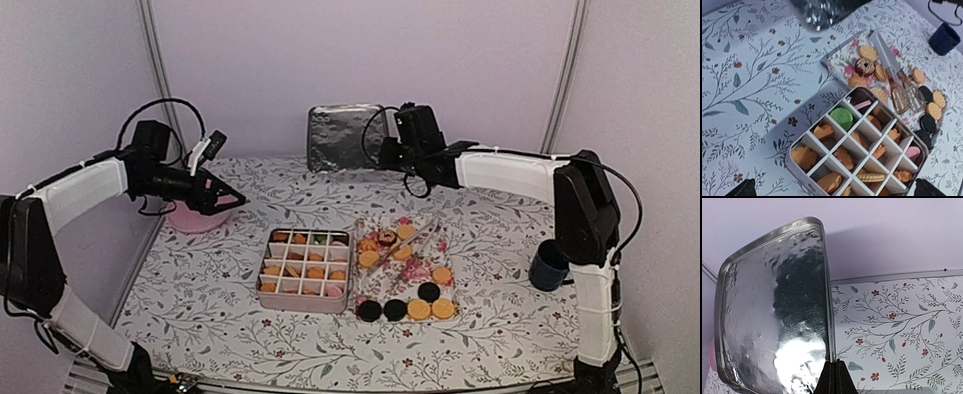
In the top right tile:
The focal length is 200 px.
Range to the box at [803, 176]? Answer: 24.3 centimeters
Is point [872, 155] more in the foreground than point [938, 66]? Return a boolean. Answer: true
Which is further off, point [903, 148] or point [880, 46]? Answer: point [880, 46]
Figure out the depth difference between point [895, 101] and the closer point [732, 99] Answer: 9.7 centimeters
How far is point [800, 37] from where the picture was taken? Answer: 41.9 centimeters
Measure the straight-line distance from the box at [803, 176] to point [732, 99]. Answer: 17.3 centimeters
Distance from point [880, 46] to point [872, 155]? Answer: 27.2 centimeters
